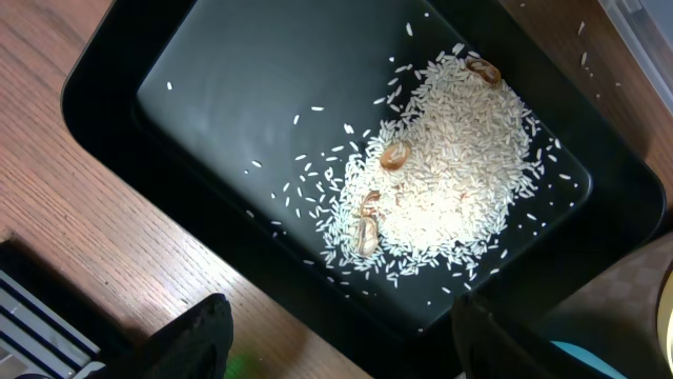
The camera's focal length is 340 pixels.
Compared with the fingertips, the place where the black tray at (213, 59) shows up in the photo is higher.
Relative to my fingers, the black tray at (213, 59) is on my left.
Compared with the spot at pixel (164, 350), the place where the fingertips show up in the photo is higher.
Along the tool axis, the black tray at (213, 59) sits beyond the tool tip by 0.140 m.
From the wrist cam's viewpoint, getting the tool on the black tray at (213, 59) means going up.
